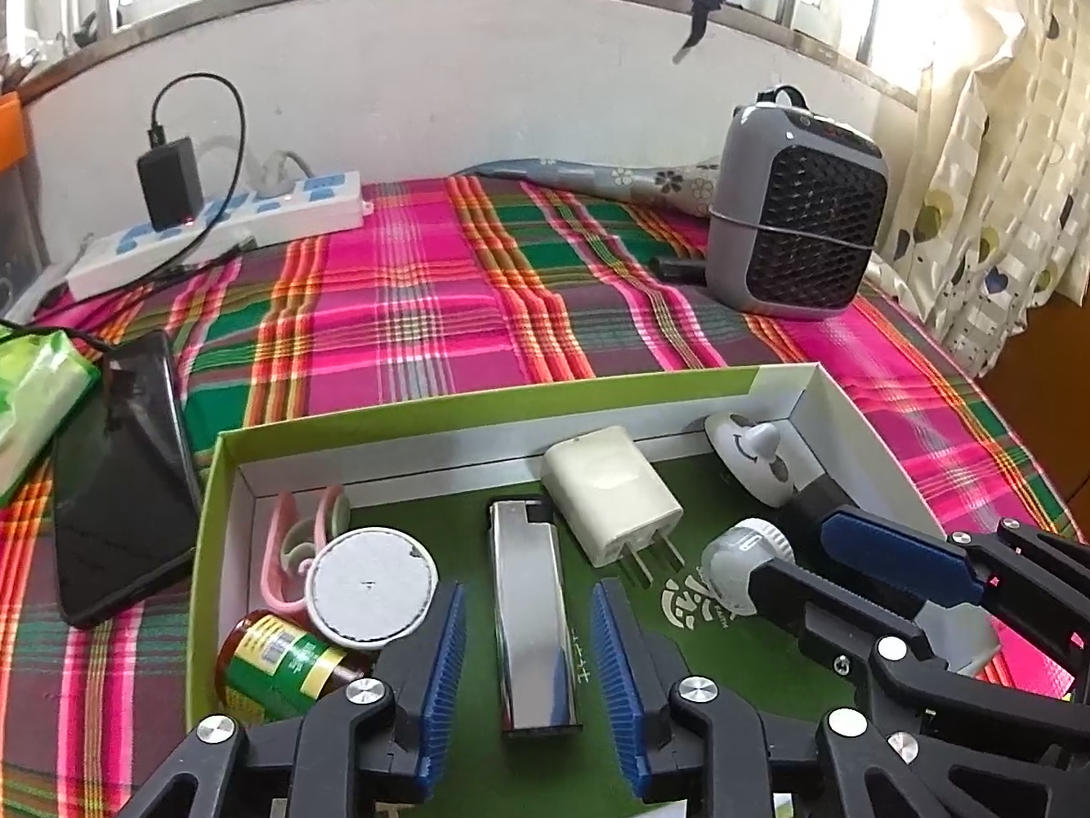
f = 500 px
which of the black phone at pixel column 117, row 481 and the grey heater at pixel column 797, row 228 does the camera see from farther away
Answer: the grey heater
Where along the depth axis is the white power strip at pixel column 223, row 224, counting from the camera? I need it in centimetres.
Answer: about 28.4 centimetres
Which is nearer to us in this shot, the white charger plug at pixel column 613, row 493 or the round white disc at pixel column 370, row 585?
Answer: the round white disc
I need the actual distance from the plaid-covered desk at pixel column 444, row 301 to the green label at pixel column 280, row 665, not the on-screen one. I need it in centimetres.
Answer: about 19.5 centimetres
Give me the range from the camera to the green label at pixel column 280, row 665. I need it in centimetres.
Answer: about 10.1 centimetres
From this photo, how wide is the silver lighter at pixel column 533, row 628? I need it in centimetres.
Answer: about 2.0 centimetres
